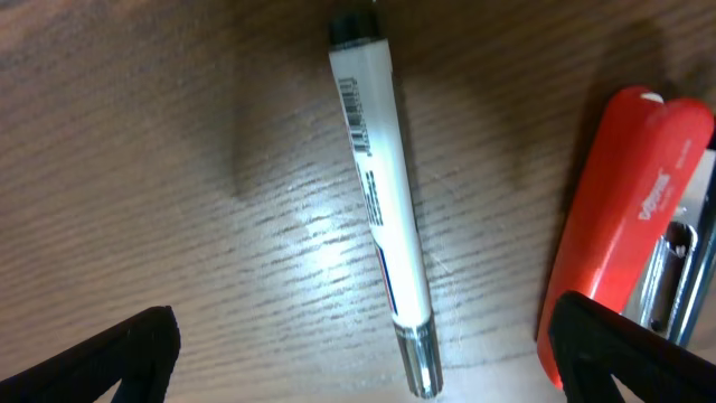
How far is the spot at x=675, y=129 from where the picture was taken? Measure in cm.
Roughly 8.5 cm.

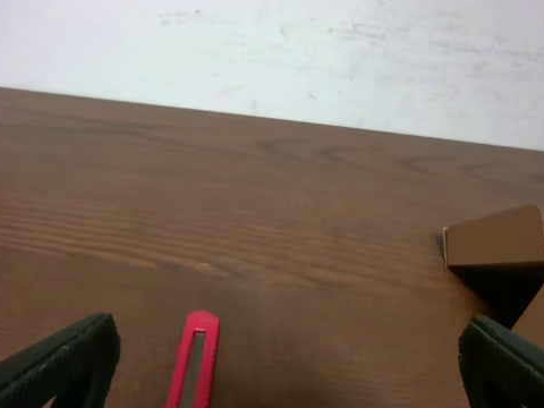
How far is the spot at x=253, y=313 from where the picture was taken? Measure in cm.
Roughly 28.6 cm.

